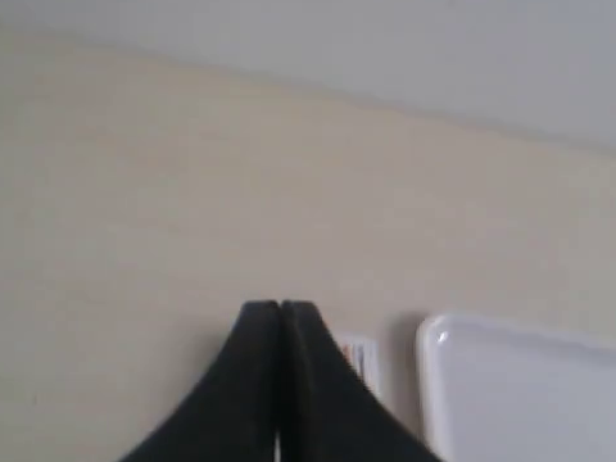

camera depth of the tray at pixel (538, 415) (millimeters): 427
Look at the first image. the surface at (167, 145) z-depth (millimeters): 526
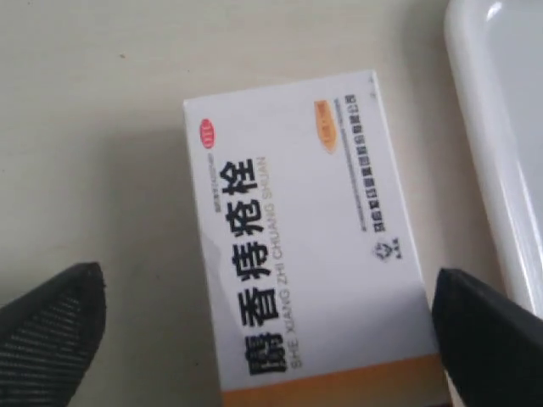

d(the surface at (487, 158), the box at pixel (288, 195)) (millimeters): 89
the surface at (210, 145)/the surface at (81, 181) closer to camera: surface at (210, 145)
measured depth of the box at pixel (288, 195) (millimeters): 112
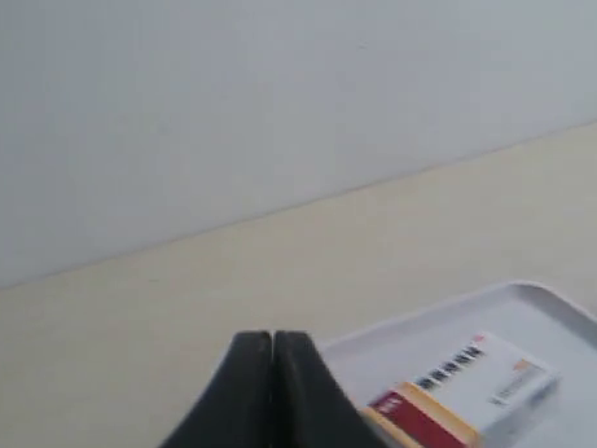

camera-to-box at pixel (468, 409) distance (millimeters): 389
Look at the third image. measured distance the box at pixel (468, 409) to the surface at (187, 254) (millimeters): 396
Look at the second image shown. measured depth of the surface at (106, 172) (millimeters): 159
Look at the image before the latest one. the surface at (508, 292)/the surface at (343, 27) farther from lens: surface at (343, 27)
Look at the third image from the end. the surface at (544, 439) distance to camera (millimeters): 416
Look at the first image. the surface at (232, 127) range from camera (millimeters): 564
